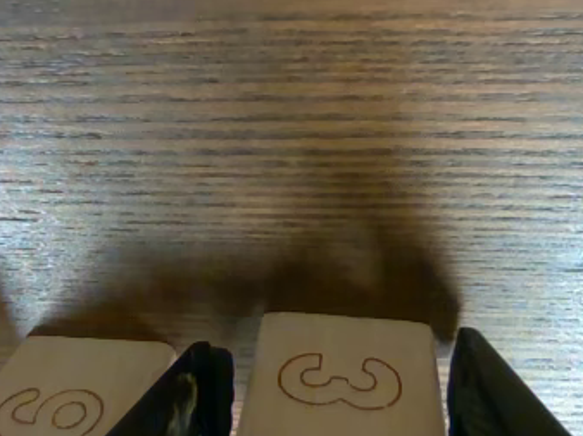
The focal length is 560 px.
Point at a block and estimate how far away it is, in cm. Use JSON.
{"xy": [340, 421], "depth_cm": 8.0}
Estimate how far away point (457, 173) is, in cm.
8.4
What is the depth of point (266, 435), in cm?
7.8
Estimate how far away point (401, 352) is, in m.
0.091
